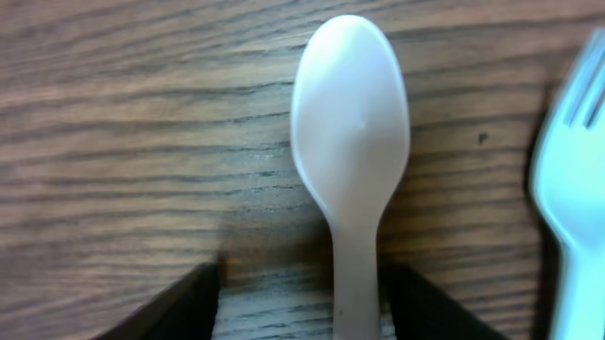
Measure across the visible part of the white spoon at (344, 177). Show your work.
Physical size ≈ 2.7 cm
Opposite edges: (302, 177), (400, 177)
Size in pixels = 400 − 302 = 98 px
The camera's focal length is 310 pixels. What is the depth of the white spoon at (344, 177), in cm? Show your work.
Distance = focal length × physical size ÷ size in pixels = 310 × 2.7 ÷ 98 = 8.5 cm
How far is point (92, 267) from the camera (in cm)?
10.5
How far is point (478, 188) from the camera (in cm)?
9.2
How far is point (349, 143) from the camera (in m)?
0.083
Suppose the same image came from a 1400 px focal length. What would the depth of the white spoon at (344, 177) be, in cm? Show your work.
Distance = focal length × physical size ÷ size in pixels = 1400 × 2.7 ÷ 98 = 38.6 cm
